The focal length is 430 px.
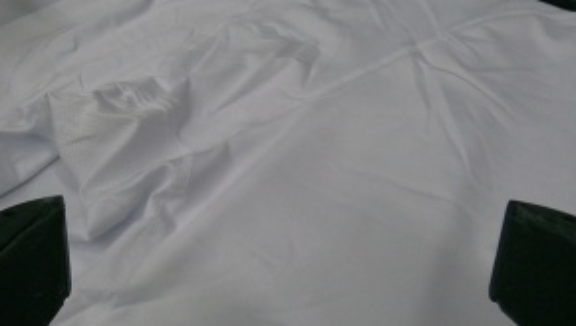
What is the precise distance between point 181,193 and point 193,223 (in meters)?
0.02

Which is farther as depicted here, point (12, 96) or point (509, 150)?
point (12, 96)

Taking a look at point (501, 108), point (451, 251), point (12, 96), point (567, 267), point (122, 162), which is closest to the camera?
point (567, 267)

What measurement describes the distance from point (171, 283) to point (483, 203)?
0.445ft

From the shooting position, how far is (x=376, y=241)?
7.20 inches

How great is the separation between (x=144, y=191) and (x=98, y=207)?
22 millimetres

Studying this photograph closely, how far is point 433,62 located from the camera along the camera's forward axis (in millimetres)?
254

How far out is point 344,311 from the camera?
165 mm

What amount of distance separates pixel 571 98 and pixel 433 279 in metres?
0.12

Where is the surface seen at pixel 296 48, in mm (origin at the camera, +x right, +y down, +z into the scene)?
(5, -71, 275)

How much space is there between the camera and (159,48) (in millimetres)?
292

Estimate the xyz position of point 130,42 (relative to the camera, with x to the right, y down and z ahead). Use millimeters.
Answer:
(-114, -87, 303)

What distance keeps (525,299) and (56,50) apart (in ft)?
1.08

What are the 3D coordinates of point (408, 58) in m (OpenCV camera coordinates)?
(0.068, -0.059, 0.259)

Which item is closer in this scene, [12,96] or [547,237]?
[547,237]

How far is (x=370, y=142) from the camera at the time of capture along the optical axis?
219mm

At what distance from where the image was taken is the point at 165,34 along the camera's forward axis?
0.995 ft

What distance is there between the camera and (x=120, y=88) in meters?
0.25

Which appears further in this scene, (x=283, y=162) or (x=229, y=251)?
(x=283, y=162)

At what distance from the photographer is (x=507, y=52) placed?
0.25 m

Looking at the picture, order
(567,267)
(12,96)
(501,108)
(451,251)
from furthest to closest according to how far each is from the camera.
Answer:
(12,96) > (501,108) > (451,251) > (567,267)

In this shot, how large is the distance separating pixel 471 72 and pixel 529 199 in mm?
84

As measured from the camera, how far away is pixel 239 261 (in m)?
0.18
